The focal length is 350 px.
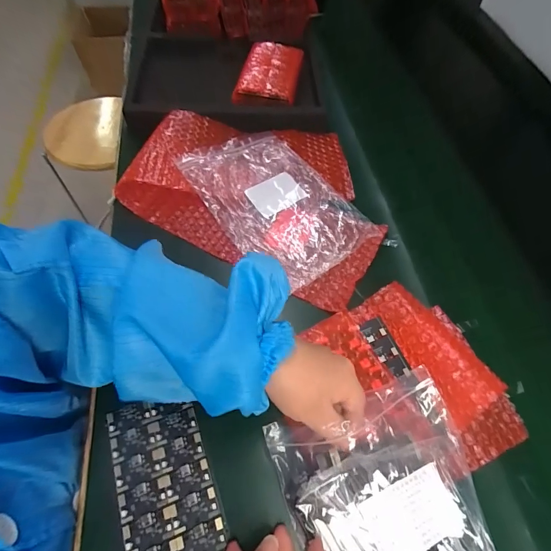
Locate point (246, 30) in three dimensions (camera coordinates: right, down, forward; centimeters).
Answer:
(-5.7, -49.5, 70.9)

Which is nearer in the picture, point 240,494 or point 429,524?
point 429,524

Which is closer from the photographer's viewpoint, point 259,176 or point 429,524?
point 429,524

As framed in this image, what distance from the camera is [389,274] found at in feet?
1.289

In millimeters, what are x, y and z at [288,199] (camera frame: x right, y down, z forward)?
(18, -101, 458)

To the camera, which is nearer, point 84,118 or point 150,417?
point 150,417

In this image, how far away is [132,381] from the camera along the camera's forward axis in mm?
244

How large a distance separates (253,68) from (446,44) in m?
0.936

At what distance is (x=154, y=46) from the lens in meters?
0.630

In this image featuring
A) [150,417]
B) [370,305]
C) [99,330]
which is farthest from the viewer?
[370,305]

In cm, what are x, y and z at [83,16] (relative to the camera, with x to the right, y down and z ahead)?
(-89.3, -121.8, 168.9)

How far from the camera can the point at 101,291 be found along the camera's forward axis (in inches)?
9.61

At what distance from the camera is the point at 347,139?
0.547 m

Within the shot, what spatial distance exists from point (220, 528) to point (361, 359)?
18.4cm

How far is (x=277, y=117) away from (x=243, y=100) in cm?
5.9

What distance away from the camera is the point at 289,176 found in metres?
0.476

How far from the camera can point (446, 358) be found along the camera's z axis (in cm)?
32.2

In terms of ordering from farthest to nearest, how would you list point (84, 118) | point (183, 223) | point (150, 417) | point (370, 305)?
point (84, 118) > point (183, 223) > point (370, 305) > point (150, 417)

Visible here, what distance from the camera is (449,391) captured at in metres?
0.312

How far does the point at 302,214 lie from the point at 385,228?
0.106 meters

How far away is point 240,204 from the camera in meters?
0.454

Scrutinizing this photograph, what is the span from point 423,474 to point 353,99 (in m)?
1.275

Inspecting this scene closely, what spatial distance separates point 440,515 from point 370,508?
57 mm
